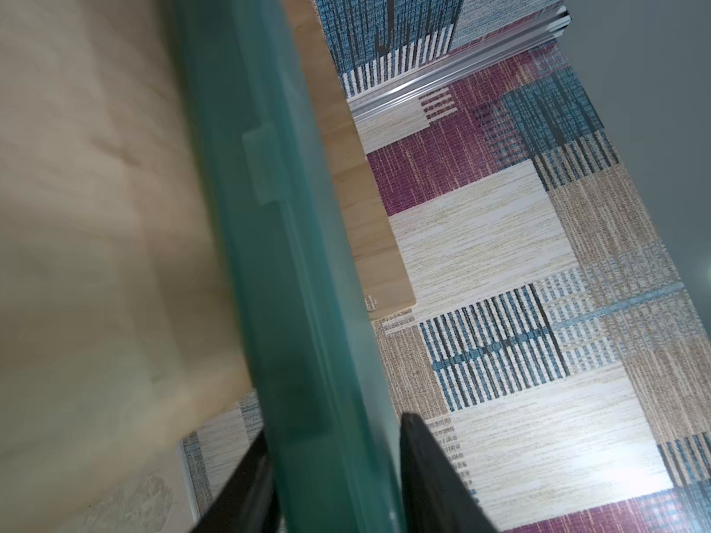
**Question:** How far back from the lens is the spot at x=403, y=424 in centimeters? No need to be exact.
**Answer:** 9

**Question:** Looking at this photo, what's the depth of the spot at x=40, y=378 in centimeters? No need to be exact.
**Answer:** 4

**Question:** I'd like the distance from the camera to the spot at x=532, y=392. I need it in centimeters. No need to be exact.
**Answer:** 53

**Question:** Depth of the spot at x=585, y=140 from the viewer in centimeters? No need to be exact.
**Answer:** 55

